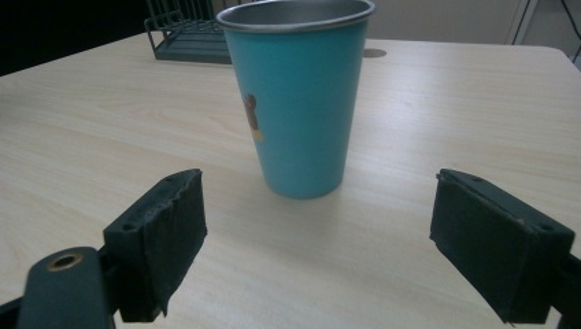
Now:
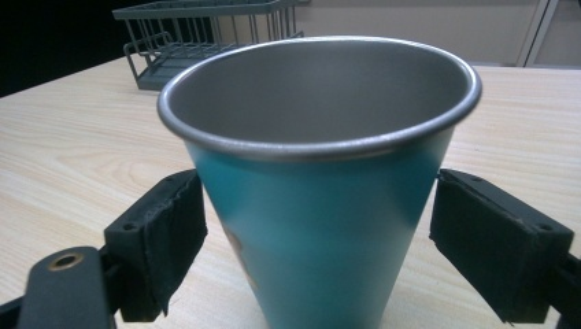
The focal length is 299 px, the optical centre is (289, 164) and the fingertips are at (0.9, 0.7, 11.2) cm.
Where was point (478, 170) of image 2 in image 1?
[428, 110]
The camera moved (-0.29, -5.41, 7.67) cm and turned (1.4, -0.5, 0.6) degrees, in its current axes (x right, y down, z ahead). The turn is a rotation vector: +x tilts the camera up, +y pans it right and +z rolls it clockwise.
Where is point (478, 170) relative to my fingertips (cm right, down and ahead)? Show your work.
In image 1: (428, 110)
Lens distortion: small
Without the rotation = (428, 110) rotated by (-1.4, 0.5, -0.6) degrees = (430, 116)
Parallax in y = 116 - 170 = -54 px
Pixels from centre = 116 - 164 = -48 px
Depth = (focal length × move down - pixels from centre × move ahead) / parallax = (299 × (-5.41) - (-48) × 7.67) / (-54) = (-1617.59 - (-368.16)) / (-54) = -1249.43 / (-54) = 23.1 cm
Right of the camera = (x - centre x) × depth / focal length = (478 - 289) × 23.1 / 299 = 14.6 cm
Down from the camera = (y - centre y) × depth / focal length = (170 - 164) × 23.1 / 299 = 0.5 cm
Offset = (right, down, depth) - fingertips = (14.6, 0.5, 23.1) - (0.9, 0.7, 11.2) = (13.7, -0.2, 11.9) cm
Between the fingers? no
